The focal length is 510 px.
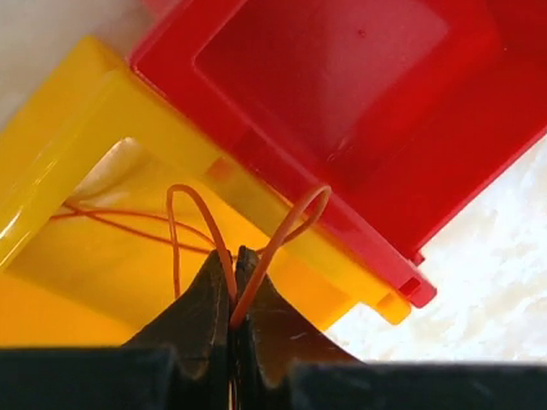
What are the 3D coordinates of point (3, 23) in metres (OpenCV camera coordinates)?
(-0.085, -0.057, 0.151)

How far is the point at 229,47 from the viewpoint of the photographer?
18.3cm

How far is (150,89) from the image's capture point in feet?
0.341

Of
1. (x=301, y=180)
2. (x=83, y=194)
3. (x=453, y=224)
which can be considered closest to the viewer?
(x=301, y=180)

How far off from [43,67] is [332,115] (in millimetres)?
118

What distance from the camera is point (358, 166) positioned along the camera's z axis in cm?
24.1

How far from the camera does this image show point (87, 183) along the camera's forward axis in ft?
0.625

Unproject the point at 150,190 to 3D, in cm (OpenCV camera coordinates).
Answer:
(-5.0, -0.6, 20.4)

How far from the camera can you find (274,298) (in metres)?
0.103

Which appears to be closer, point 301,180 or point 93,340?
point 301,180

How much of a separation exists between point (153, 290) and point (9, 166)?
111 millimetres

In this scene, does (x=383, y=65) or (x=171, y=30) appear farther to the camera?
(x=383, y=65)

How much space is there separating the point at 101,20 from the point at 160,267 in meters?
0.111

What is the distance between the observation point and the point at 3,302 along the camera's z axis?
0.190 meters

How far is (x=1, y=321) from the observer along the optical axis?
0.185m

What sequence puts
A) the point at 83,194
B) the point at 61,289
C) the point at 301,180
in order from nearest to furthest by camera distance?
the point at 301,180
the point at 83,194
the point at 61,289

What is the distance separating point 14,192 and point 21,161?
32 millimetres

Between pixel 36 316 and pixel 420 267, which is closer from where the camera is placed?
pixel 36 316

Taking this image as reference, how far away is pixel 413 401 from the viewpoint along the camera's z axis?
33 millimetres

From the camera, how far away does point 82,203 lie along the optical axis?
0.195 metres

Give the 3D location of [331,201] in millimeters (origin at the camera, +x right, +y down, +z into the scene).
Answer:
(16, -1, 141)

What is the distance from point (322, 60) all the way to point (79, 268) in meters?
0.133

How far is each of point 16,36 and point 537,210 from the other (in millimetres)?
310
